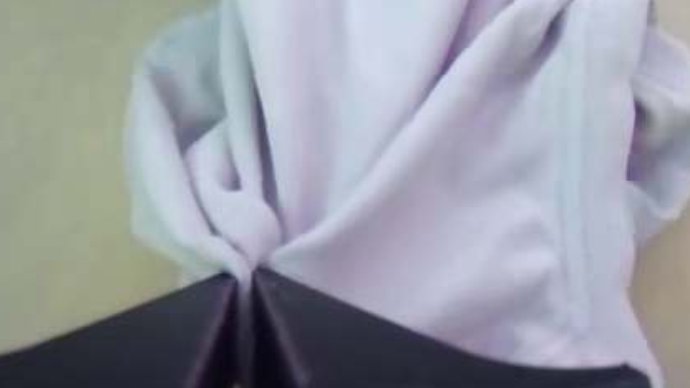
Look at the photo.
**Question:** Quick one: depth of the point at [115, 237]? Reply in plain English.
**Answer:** Roughly 273 millimetres from the viewpoint.

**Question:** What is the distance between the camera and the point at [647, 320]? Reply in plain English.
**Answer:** Roughly 233 millimetres.

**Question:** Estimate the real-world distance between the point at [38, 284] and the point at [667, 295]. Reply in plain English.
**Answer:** They're about 320 millimetres apart.

